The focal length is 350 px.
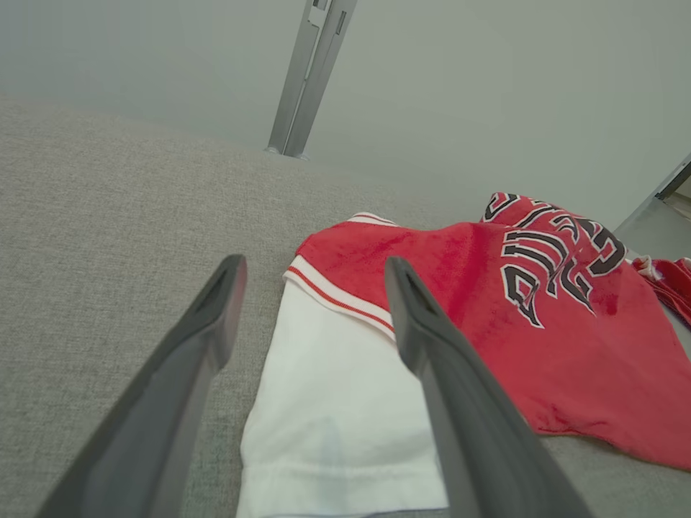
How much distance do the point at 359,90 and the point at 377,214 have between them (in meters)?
0.414

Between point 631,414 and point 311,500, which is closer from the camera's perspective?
point 311,500

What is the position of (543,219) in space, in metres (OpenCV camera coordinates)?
(0.148, -0.030, 0.280)

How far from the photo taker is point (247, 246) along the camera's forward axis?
0.767ft

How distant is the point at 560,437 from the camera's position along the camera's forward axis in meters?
0.225

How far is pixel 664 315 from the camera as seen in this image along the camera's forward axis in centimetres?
38.4

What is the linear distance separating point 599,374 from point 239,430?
240 millimetres

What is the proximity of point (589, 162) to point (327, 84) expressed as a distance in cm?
68.1

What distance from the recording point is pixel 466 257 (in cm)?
25.7

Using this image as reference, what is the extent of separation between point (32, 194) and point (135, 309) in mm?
115

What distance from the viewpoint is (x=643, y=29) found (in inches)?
27.57

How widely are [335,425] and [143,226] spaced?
0.542 ft

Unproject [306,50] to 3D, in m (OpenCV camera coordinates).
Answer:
(-0.067, -0.361, 0.585)

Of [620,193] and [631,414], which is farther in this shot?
[620,193]

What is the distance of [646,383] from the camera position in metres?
0.292

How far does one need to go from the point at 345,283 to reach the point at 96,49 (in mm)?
606

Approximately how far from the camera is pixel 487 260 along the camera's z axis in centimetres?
25.3

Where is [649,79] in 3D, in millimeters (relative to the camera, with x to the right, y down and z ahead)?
(649, -384, 779)

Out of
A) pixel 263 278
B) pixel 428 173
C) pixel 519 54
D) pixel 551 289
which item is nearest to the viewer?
pixel 263 278

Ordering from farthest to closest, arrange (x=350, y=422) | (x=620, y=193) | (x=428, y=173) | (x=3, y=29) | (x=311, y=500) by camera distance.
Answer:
(x=620, y=193)
(x=428, y=173)
(x=3, y=29)
(x=350, y=422)
(x=311, y=500)

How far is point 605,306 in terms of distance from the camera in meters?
0.348

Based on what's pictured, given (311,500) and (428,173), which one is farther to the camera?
(428,173)

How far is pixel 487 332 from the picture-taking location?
23.0 cm
